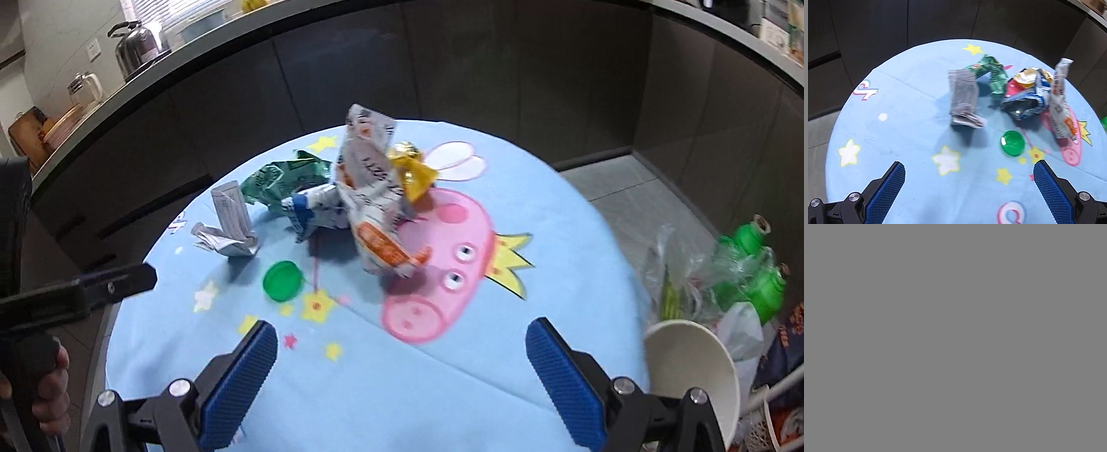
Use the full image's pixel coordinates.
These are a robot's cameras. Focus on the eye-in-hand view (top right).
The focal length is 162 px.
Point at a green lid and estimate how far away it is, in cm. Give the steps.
Position in the image: (1013, 143)
Endpoints: (1012, 130), (1012, 157)
Span in pixels = 157 − 130 = 27 px
True span ≈ 4.0 cm
Depth = focal length × true span / span in pixels = 162 × 4.0 / 27 = 24.0 cm
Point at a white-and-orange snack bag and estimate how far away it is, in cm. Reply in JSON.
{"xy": [1060, 106], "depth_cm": 22.0}
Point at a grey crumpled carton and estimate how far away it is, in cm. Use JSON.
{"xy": [963, 98], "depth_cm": 20.5}
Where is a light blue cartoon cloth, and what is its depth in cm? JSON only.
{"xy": [927, 219], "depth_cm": 15.3}
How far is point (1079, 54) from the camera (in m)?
1.125
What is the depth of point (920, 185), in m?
0.173
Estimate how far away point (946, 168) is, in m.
0.193
